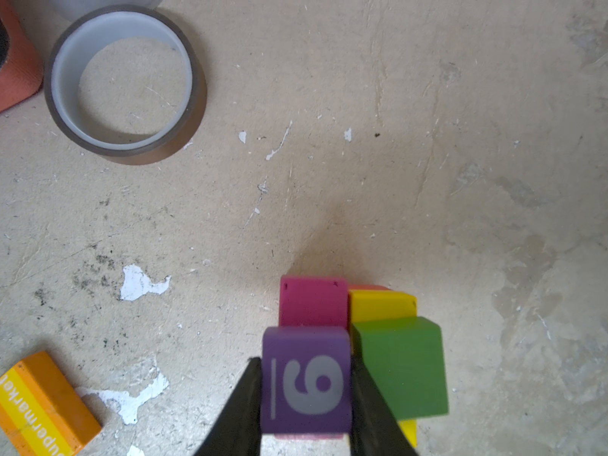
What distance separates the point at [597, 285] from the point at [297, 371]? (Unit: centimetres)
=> Around 22.3 cm.
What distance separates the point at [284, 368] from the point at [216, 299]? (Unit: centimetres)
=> Around 9.2 cm.
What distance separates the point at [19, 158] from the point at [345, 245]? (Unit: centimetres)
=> Around 21.8 cm.
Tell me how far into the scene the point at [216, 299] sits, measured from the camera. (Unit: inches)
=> Roughly 6.4 in.
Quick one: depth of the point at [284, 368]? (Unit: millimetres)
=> 86 mm from the camera.
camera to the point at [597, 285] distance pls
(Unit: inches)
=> The depth is 7.0 in.
